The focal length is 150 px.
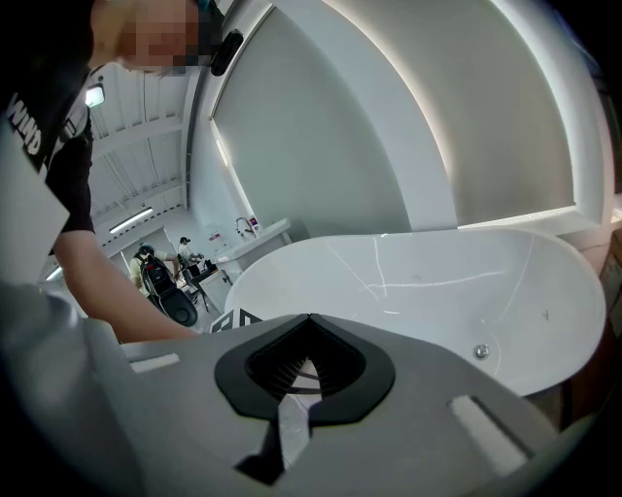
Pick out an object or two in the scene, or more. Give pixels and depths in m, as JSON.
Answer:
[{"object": "pale wall panel", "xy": [320, 146], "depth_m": 0.826}]

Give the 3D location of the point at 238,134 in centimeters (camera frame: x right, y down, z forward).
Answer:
(-77.9, -117.0, 120.6)

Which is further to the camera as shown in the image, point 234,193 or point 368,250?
point 234,193

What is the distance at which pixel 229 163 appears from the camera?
1.520 meters

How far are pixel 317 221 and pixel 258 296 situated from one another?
0.736 metres

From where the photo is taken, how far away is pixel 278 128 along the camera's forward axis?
36.45 inches

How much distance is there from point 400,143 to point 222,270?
1.884 meters

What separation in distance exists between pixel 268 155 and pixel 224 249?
72.06 inches

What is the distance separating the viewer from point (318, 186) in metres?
0.988

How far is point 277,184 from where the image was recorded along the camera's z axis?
122.2cm

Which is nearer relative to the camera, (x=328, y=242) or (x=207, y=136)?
(x=328, y=242)

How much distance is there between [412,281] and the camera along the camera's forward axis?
2.063 ft

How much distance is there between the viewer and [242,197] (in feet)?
5.314

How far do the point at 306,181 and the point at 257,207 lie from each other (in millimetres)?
810

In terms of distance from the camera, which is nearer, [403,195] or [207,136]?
[403,195]

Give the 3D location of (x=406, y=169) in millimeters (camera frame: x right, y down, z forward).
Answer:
(397, -326, 515)

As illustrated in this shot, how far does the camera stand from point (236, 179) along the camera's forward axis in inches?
62.01

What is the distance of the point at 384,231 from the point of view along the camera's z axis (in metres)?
0.843
